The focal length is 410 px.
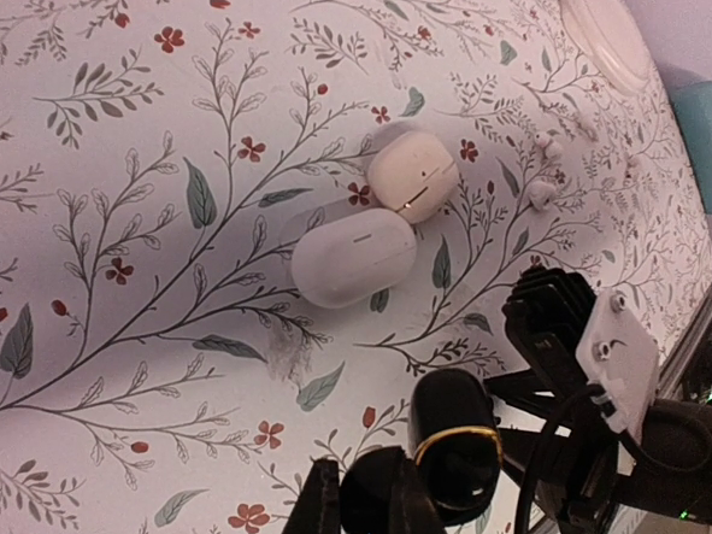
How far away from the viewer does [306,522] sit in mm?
65

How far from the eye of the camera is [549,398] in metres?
0.225

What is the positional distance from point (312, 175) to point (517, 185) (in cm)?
15.7

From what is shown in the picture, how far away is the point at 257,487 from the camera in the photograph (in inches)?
6.98

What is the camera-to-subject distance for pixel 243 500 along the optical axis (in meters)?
0.173

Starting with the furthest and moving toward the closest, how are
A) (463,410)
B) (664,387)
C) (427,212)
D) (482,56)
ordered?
(664,387)
(482,56)
(427,212)
(463,410)

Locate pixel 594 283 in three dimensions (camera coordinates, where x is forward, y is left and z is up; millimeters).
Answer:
(314, -206, -15)

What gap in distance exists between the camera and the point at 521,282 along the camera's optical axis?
0.505 ft

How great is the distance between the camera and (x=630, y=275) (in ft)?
1.145

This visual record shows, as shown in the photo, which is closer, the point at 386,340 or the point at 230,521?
the point at 230,521

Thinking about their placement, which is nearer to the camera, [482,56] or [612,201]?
[482,56]

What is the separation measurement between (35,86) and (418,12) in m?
0.253

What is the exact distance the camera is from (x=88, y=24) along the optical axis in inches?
6.32

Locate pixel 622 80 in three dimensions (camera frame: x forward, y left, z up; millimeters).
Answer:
(379, -312, 220)

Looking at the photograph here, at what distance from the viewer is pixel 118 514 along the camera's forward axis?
146mm

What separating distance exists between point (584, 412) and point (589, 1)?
0.456 m

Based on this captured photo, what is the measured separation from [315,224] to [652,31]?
729 millimetres

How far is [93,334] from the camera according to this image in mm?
154

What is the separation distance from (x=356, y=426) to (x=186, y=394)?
88mm

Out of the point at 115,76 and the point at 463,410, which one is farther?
the point at 115,76

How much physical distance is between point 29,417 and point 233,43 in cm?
21.3

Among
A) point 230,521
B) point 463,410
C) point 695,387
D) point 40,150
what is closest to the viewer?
point 463,410

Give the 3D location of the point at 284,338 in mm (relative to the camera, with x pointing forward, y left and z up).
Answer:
(194, 34, -34)
